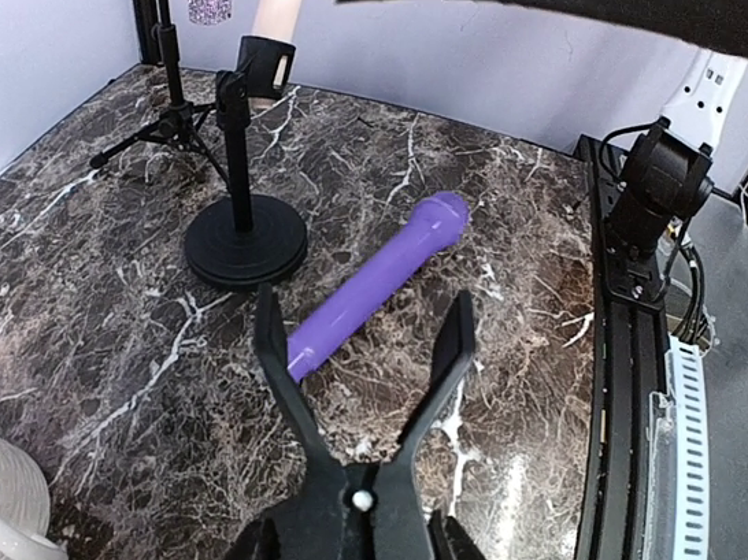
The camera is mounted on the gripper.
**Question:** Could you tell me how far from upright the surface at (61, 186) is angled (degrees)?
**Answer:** approx. 90 deg

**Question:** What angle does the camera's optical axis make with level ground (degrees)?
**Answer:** approx. 50 deg

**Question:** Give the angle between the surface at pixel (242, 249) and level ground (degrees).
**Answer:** approx. 4 deg

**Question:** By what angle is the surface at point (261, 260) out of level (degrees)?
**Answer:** approx. 5 deg

